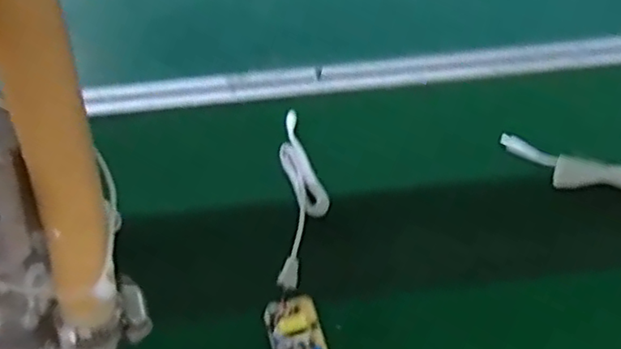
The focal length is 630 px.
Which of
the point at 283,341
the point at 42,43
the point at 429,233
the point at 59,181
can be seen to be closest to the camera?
the point at 42,43

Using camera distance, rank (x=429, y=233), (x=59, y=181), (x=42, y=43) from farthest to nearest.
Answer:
(x=429, y=233)
(x=59, y=181)
(x=42, y=43)

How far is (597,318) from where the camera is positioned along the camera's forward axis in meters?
0.461

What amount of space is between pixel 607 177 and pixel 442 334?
225 mm

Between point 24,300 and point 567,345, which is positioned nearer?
point 24,300

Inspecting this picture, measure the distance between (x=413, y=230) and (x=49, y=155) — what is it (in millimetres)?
451

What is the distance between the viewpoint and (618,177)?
55.6cm

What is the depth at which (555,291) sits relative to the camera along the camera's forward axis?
0.466 m

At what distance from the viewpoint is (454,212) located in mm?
576

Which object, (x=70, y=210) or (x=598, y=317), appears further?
(x=598, y=317)

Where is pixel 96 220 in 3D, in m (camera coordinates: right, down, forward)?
(-0.057, 0.012, 0.166)

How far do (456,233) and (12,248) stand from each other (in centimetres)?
46.8

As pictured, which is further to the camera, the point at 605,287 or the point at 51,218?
the point at 605,287

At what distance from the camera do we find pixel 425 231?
0.573 meters

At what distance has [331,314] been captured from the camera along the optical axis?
0.553 metres

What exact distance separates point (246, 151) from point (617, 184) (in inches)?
13.71

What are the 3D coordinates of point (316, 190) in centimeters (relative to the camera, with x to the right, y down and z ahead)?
(0.5, 1.5, 55.5)

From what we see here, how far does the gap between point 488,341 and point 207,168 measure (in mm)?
306

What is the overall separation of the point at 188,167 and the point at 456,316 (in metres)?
0.283

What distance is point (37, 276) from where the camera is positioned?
0.168 meters

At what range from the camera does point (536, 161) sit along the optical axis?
1.885 ft

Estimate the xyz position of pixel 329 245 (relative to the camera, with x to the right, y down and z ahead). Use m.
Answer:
(0.017, 0.063, 0.552)

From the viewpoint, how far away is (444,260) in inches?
22.74
